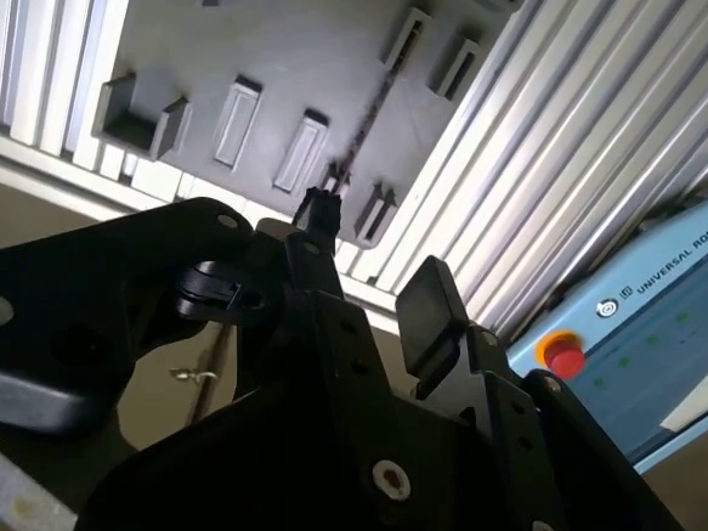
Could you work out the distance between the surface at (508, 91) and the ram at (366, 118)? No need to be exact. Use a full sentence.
A string stretched from the surface at (508, 91) to the ram at (366, 118) would measure 97 mm.
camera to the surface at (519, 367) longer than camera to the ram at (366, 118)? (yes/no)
yes
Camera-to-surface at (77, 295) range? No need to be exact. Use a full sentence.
The surface at (77, 295) sits 72 mm from the camera.
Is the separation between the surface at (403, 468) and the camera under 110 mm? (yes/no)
yes
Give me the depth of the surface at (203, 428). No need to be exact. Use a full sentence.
The distance from the camera to the surface at (203, 428) is 68 mm.
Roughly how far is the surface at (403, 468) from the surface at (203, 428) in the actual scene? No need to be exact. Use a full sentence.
The 3D distance between the surface at (403, 468) and the surface at (203, 428) comes to 29 mm.
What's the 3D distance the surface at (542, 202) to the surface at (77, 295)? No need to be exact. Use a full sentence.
A string stretched from the surface at (542, 202) to the surface at (77, 295) would measure 345 mm.
